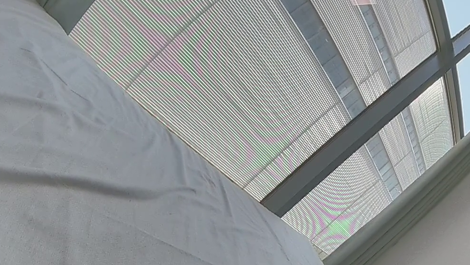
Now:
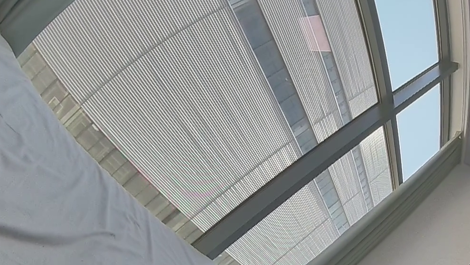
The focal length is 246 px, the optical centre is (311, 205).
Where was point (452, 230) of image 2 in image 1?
out of view
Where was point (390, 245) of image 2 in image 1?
[452, 201]
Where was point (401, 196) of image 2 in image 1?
[463, 150]
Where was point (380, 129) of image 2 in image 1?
[439, 81]
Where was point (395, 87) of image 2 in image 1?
[453, 34]
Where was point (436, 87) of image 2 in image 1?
out of view
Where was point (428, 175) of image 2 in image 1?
out of view
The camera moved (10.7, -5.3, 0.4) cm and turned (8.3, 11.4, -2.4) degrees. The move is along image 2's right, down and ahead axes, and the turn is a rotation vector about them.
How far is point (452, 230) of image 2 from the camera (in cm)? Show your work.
Match in image 1: out of view, so can't triangulate
Estimated depth: about 216.9 cm
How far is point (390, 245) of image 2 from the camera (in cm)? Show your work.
Match in image 1: (452, 201)
Lens distortion: too large to triangulate
Estimated depth: about 228.5 cm
